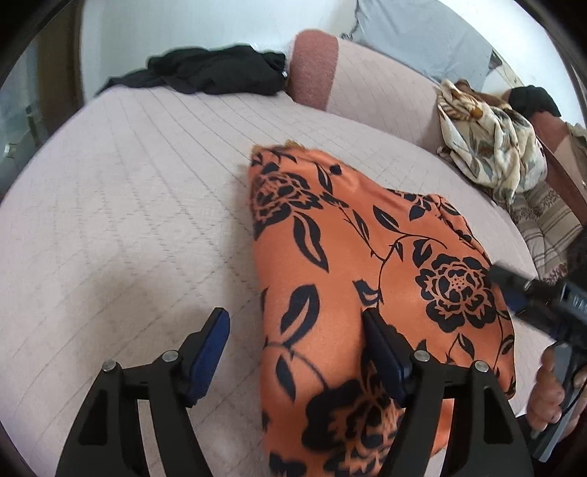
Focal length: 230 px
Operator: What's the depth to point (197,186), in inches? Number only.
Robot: 8.9
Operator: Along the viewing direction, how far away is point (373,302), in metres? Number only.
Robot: 0.122
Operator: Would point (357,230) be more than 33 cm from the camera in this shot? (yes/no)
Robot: No.
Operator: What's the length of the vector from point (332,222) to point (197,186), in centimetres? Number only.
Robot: 16.3
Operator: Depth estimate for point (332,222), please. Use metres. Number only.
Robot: 0.141
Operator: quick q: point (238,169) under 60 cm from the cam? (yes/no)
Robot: Yes.
